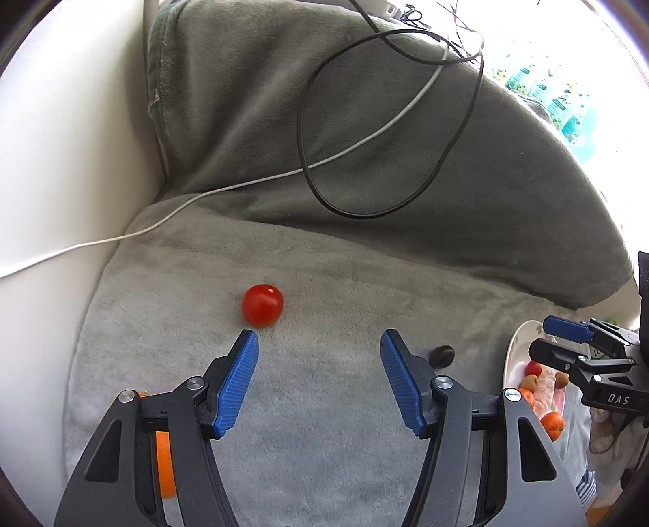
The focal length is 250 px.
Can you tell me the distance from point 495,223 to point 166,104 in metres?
0.336

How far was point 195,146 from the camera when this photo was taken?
191 millimetres

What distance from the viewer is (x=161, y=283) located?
0.178 meters

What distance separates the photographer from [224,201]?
0.235 meters

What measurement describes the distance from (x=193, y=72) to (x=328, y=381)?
26.3cm

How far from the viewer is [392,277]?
233 mm

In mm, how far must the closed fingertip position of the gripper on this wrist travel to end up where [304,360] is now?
62

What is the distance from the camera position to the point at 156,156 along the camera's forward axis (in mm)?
204

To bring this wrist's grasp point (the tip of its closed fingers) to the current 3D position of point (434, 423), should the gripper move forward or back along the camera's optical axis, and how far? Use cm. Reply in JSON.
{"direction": "back", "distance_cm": 7.3}

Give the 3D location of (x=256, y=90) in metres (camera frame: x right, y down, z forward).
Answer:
(-0.047, -0.134, 0.147)

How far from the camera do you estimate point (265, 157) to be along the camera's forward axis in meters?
0.206

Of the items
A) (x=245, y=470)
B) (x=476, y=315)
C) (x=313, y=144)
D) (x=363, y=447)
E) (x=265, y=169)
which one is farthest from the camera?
(x=476, y=315)

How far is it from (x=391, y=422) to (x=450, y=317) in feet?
0.404

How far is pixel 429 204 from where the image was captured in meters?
0.208

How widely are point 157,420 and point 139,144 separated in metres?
0.236

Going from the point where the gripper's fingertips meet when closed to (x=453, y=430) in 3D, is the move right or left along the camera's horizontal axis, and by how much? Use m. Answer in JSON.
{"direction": "right", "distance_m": 0.037}

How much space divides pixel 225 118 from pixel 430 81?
0.531 feet

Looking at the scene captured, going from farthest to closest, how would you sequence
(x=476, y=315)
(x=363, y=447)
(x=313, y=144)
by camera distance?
(x=476, y=315) > (x=313, y=144) > (x=363, y=447)

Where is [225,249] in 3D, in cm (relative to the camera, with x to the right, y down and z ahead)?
(-8.3, -1.7, 20.7)

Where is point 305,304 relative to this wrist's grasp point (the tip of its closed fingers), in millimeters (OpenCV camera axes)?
(-11, -6, 73)

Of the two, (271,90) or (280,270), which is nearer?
(271,90)

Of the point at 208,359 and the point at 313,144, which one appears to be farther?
the point at 313,144

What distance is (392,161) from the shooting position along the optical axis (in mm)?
192

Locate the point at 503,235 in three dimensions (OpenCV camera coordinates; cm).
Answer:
(21.4, -3.9, 23.1)

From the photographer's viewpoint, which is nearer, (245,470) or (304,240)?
(245,470)

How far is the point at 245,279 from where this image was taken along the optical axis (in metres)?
0.201

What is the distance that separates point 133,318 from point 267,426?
0.136 metres
